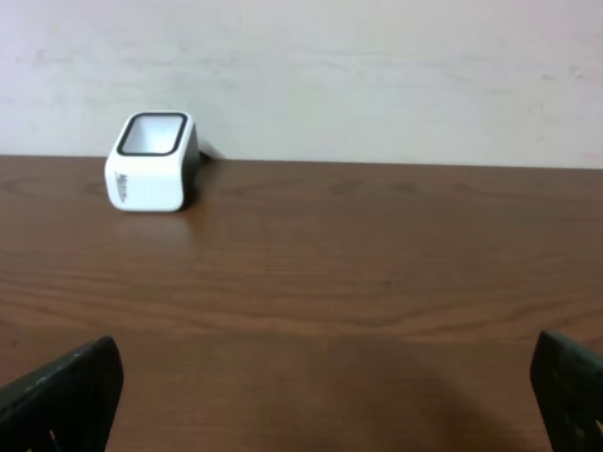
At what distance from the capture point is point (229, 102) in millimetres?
574

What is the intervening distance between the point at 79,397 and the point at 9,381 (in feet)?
0.911

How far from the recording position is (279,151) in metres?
0.604

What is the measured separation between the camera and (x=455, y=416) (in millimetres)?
256

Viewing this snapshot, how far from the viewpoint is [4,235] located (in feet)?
1.490

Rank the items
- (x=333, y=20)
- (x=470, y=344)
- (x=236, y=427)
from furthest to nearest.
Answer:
(x=333, y=20) → (x=470, y=344) → (x=236, y=427)

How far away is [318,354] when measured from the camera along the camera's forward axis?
0.303 m

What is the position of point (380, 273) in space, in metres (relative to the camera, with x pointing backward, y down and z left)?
(-0.382, 0.044, -0.075)

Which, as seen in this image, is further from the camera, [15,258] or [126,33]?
[126,33]

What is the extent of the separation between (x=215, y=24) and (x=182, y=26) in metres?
0.043

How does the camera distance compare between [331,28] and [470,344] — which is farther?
[331,28]

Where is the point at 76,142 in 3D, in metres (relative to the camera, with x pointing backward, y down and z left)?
(-0.627, -0.126, 0.339)

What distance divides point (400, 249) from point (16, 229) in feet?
1.377

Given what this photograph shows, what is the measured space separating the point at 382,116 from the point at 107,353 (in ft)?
1.737

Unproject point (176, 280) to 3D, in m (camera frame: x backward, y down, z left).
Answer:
(-0.382, 0.050, 0.115)

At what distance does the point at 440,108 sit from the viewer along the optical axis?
1.803ft

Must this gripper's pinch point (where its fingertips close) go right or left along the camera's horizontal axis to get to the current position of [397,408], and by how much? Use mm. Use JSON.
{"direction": "right", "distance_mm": 59}

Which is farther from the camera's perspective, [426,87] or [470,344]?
[426,87]

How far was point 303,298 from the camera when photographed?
1.170 feet

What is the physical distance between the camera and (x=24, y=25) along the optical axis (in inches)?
21.51

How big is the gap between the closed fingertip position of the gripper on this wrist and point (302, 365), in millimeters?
211

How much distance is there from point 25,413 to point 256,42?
0.534m

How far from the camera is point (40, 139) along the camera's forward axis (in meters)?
0.630

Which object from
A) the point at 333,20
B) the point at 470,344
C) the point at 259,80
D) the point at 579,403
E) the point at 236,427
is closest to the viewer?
the point at 579,403

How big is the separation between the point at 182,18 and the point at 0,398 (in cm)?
54.9

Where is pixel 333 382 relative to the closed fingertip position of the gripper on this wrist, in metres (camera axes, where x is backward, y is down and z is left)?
(-0.187, 0.074, -0.018)

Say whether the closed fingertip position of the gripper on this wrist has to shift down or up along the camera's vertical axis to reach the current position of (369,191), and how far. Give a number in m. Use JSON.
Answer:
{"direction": "up", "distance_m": 0.079}
